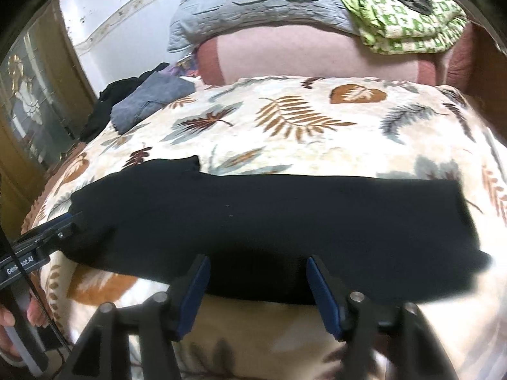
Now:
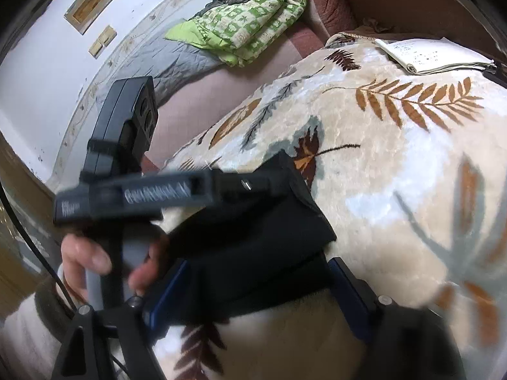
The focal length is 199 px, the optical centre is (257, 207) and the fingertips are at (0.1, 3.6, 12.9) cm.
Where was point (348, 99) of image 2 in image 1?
[478, 171]
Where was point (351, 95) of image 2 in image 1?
[479, 169]
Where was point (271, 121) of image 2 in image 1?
[413, 131]
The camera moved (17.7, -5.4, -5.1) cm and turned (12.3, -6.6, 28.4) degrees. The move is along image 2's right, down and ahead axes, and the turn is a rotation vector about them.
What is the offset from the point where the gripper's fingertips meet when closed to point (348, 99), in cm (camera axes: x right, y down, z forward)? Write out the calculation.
Match in image 1: (478, 171)
Lens distortion: too large to triangulate
Estimated depth ≈ 18.3 cm
Right of the camera ≈ 10.3 cm
Down from the camera ≈ -12.2 cm
From the fingertips = (right, down, depth) − fingertips = (10.3, -12.2, 18.3) − (0.1, 3.6, 12.9) = (10.2, -15.8, 5.4) cm
If I closed now, would that point be between the fingertips? no
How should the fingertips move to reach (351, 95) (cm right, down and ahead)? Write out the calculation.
Match in image 1: (479, 169)
Lens distortion: too large to triangulate
Estimated depth ≈ 18.4 cm
Right of the camera ≈ 10.9 cm
Down from the camera ≈ -13.0 cm
From the fingertips = (right, down, depth) − fingertips = (10.9, -13.0, 18.4) − (0.1, 3.6, 12.9) = (10.8, -16.6, 5.5) cm
If I closed now, would that point be between the fingertips? no
